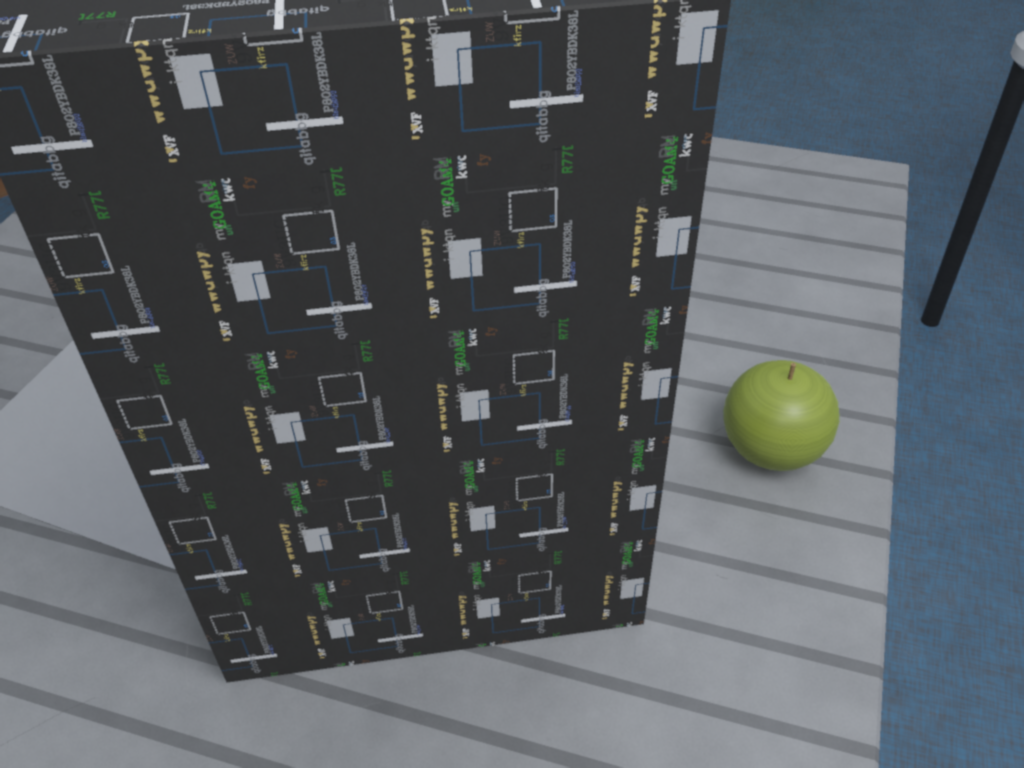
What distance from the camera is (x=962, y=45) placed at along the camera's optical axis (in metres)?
2.184

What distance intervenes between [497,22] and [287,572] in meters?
0.244

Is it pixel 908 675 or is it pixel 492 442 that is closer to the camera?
pixel 492 442

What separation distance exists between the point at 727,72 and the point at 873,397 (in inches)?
66.65

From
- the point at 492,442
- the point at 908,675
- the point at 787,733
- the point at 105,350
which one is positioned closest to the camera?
the point at 105,350

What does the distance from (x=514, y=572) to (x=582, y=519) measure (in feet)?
0.140

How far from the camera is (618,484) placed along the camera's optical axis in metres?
0.400

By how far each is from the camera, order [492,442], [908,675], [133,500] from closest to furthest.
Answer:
[492,442] → [133,500] → [908,675]

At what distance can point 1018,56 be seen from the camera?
1.240 m

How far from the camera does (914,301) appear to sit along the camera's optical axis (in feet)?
5.226

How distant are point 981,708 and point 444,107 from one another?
108.6 cm

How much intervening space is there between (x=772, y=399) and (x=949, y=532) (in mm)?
894

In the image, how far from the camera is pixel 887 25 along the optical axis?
88.85 inches

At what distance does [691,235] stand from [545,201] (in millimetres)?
50

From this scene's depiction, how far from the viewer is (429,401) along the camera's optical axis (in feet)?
1.151

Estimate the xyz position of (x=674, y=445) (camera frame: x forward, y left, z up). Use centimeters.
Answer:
(56.0, -9.1, -3.4)

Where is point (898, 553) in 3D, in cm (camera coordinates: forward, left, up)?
(125.7, -48.4, -21.2)

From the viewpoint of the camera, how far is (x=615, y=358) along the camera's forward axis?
0.349 meters

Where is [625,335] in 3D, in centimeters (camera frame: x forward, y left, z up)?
(34.2, -3.9, 1.7)

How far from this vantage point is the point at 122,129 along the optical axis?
26.3cm

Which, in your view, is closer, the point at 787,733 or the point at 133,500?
the point at 787,733

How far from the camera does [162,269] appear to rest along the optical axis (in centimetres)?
29.6

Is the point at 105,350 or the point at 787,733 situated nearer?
the point at 105,350
